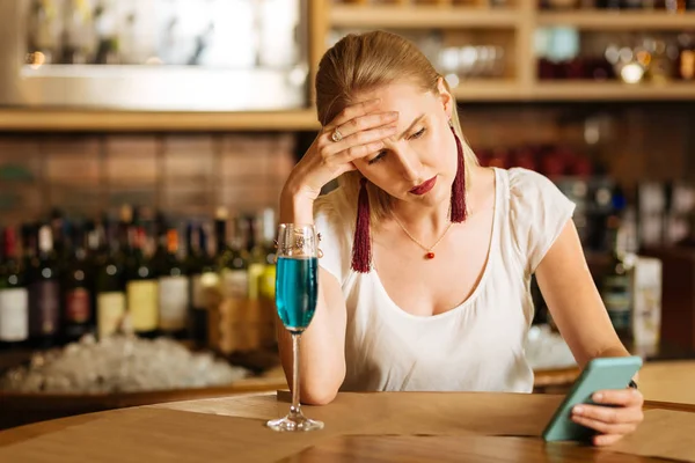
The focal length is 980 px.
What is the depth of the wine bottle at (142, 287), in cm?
292.8
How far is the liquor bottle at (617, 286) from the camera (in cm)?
269.9
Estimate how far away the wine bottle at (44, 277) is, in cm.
291.0
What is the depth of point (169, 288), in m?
2.934
